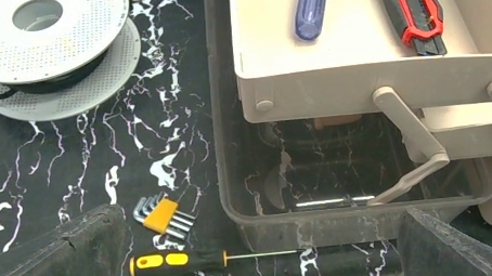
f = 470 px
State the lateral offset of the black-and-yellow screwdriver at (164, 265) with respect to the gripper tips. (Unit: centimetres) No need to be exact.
Just about 9 centimeters to the left.

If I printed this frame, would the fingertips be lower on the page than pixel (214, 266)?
No.

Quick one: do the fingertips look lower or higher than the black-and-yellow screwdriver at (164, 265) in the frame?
In the frame, the fingertips appear higher than the black-and-yellow screwdriver at (164, 265).

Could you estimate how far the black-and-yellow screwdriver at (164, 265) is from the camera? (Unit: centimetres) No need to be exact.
Close to 41 centimeters.

